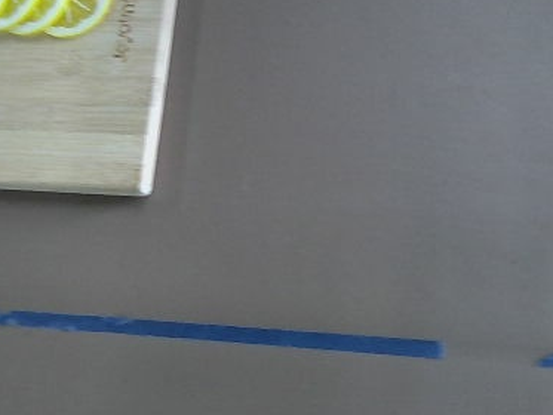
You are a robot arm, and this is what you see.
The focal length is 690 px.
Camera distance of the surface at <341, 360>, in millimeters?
Around 401 millimeters.

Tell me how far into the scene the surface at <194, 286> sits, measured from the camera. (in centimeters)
Around 41.9 centimeters.

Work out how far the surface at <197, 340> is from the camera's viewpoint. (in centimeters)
Around 41.3 centimeters.

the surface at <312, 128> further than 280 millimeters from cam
Yes.

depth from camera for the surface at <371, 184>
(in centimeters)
Around 42.0 centimeters.

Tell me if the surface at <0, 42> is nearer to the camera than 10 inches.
No.

